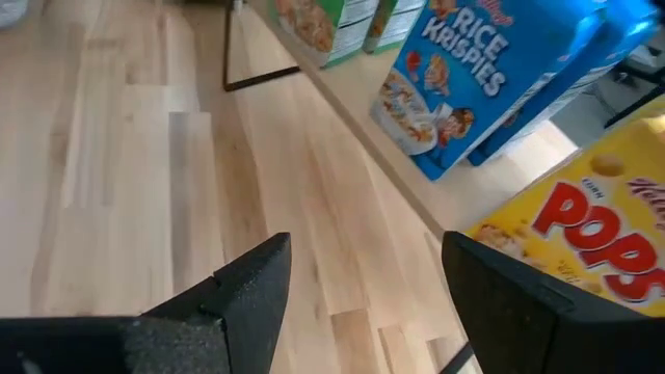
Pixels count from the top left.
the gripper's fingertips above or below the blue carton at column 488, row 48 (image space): below
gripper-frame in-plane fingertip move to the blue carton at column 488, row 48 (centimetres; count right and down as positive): (6.6, -6.2)
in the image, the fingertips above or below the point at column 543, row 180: below
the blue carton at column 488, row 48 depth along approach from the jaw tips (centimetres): 9.1
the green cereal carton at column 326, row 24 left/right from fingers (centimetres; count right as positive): -2.0
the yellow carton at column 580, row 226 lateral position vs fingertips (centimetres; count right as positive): 10.0
